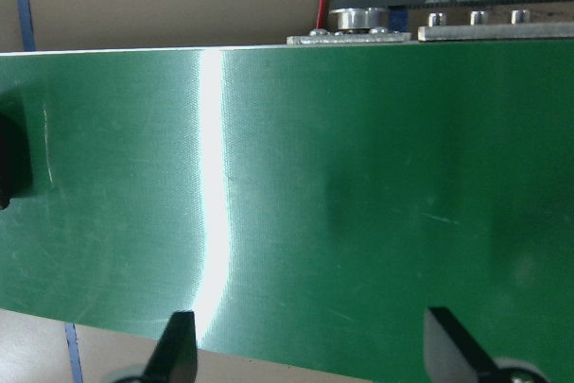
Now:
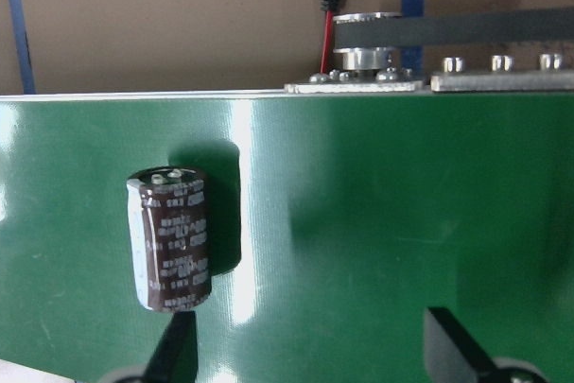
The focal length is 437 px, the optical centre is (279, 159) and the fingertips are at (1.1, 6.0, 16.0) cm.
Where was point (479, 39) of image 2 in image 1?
out of view
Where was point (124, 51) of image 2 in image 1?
[126, 17]
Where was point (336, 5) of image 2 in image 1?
out of view
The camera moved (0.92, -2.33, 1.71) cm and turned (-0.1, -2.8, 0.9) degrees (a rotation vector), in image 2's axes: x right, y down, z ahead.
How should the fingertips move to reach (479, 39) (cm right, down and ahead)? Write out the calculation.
Match in image 1: out of view, so can't triangulate
Depth by eye ≈ 14.6 cm
Right of the camera = (x - centre x) · depth / focal length = (479 - 279) · 14.6 / 437 = 6.7 cm
Down from the camera = (y - centre y) · depth / focal length = (39 - 159) · 14.6 / 437 = -4.0 cm
From the fingertips = (right, down, depth) - fingertips = (6.7, -4.0, 14.6) - (1.1, 6.0, 16.0) = (5.6, -10.0, -1.4) cm
Is that point where the fingertips would close? no
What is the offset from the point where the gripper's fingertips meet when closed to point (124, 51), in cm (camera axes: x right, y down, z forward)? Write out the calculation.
Match in image 1: (126, 17)
Lens distortion: small
Without the rotation = (126, 17) rotated by (0.1, 2.8, -0.9) degrees = (147, 21)
Disparity in y = 21 - 51 = -30 px
Pixels from centre = 21 - 159 = -138 px
Depth = (focal length · move down - pixels from centre · move ahead) / disparity = (437 · (-2.33) - (-138) · 1.71) / (-30) = (-1018.21 - (-235.98)) / (-30) = -782.23 / (-30) = 26.1 cm
Right of the camera = (x - centre x) · depth / focal length = (124 - 279) · 26.1 / 437 = -9.3 cm
Down from the camera = (y - centre y) · depth / focal length = (51 - 159) · 26.1 / 437 = -6.5 cm
From the fingertips = (right, down, depth) - fingertips = (-9.3, -6.5, 26.1) - (1.1, 6.0, 16.0) = (-10.4, -12.5, 10.1) cm
Is that point where the fingertips would close? no
